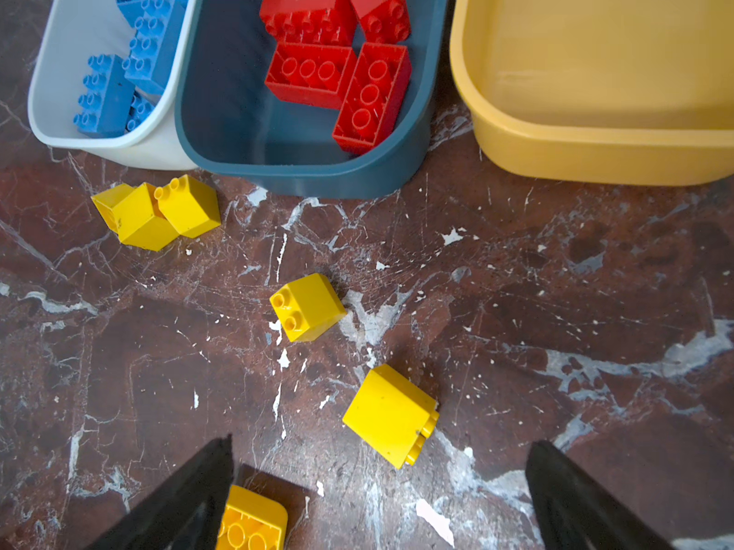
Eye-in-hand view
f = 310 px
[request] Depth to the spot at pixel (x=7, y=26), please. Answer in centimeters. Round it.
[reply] about 43cm
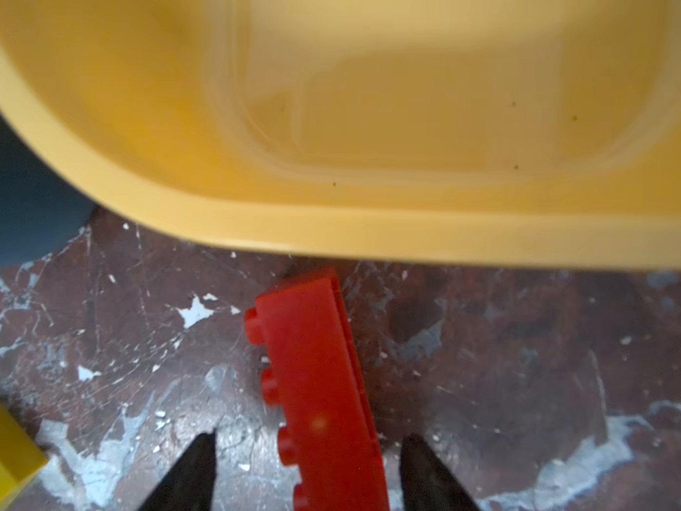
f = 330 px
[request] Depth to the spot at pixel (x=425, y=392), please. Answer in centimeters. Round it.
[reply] about 11cm
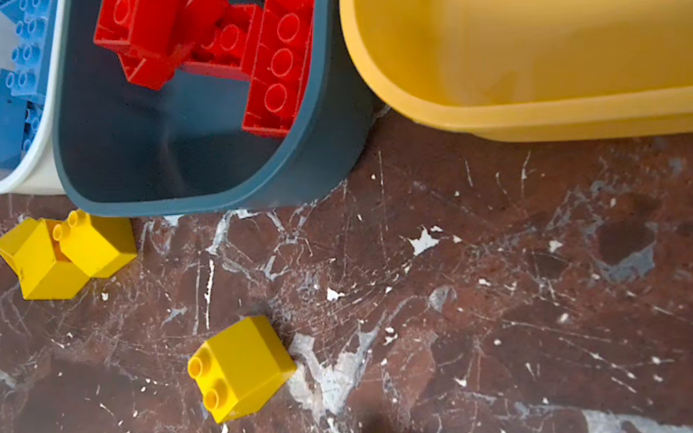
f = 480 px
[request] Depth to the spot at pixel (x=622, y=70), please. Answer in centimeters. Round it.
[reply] about 18cm
